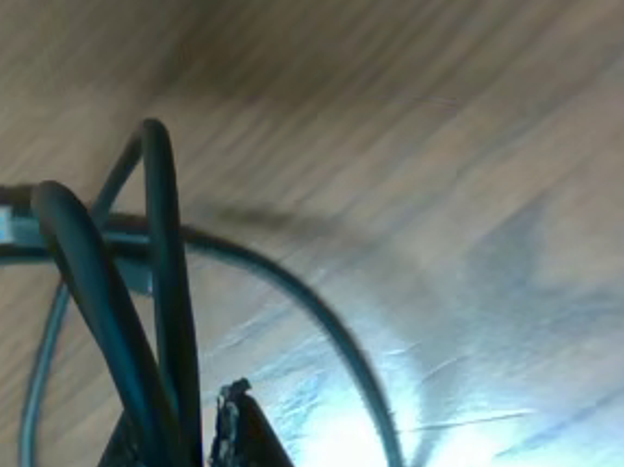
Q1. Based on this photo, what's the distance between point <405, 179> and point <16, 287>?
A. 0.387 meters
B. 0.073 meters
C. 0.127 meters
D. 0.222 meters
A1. C

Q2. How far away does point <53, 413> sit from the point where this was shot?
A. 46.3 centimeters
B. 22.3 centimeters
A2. B

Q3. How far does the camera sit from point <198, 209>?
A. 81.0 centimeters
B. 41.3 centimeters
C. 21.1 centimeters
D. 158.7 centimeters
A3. C

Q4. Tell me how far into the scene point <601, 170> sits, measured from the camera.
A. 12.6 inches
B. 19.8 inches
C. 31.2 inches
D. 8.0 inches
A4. D

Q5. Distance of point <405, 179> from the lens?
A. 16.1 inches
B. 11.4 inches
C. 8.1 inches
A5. C

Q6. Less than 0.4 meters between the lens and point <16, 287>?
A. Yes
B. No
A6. A

